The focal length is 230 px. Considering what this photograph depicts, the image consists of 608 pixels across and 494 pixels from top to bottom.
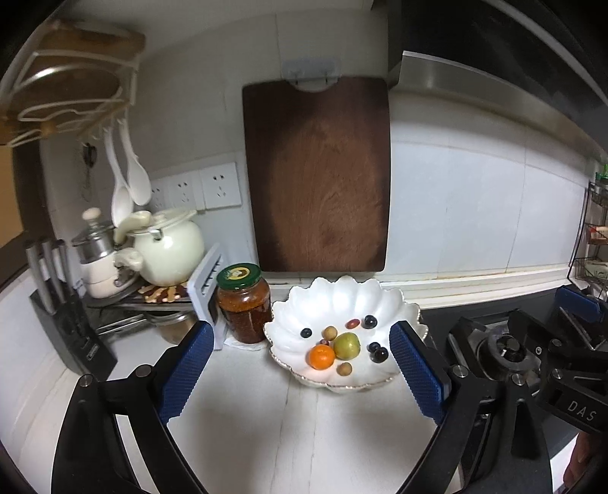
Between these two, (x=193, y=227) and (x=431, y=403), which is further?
(x=193, y=227)

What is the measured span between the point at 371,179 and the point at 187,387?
41.2 centimetres

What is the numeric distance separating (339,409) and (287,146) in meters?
0.447

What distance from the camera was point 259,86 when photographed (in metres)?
0.337

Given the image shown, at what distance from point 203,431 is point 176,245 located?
0.324 m

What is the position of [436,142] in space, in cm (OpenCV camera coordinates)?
(27.2, -23.0, 36.8)

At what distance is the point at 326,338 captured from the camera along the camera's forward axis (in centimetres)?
42.3

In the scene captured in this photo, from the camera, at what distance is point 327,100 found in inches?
13.36

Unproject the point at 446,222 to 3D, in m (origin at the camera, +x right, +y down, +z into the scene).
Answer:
(0.324, -0.079, 0.441)

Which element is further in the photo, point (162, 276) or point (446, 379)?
point (162, 276)

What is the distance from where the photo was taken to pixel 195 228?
43.5cm

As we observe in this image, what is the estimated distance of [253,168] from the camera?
409 millimetres

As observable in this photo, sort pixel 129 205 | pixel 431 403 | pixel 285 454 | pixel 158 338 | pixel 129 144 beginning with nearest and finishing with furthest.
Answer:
pixel 431 403, pixel 285 454, pixel 129 144, pixel 129 205, pixel 158 338

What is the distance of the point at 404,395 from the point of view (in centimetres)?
30.0

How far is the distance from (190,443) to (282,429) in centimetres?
14.7

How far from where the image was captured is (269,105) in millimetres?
352

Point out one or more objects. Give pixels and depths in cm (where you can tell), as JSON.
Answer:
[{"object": "wooden cutting board", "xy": [317, 175], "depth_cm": 40.4}, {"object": "red date", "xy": [352, 323], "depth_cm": 44.9}, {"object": "green fruit", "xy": [347, 345], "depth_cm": 36.3}, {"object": "knife block", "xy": [72, 327]}, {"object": "white scalloped bowl", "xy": [334, 300], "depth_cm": 50.4}]

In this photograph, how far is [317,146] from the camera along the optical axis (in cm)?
38.0
